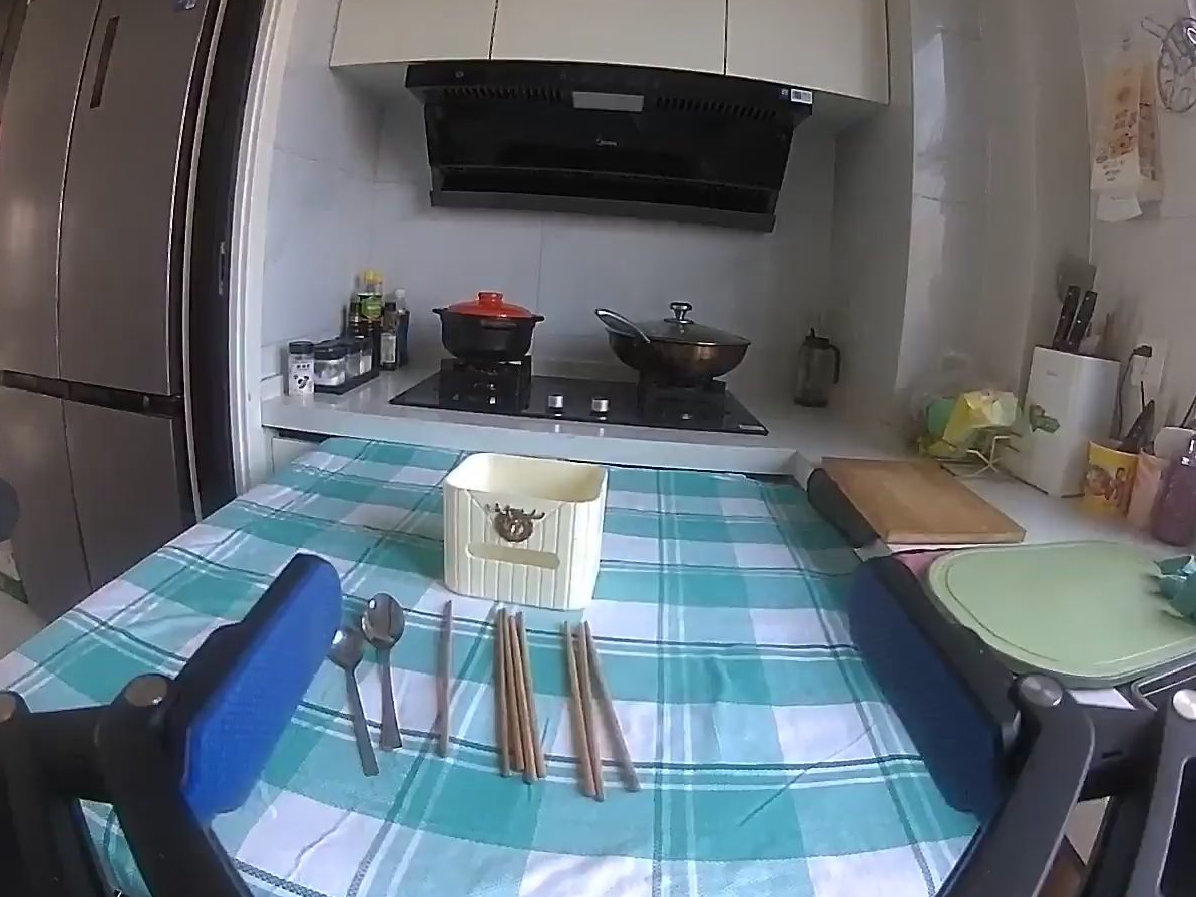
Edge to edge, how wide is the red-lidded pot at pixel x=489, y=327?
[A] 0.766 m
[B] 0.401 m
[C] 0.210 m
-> C
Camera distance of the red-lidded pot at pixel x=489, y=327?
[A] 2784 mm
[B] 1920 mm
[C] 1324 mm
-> C
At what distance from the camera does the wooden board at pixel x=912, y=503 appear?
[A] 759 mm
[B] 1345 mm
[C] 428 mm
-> A
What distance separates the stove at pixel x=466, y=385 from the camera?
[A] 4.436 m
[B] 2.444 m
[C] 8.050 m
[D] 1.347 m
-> D
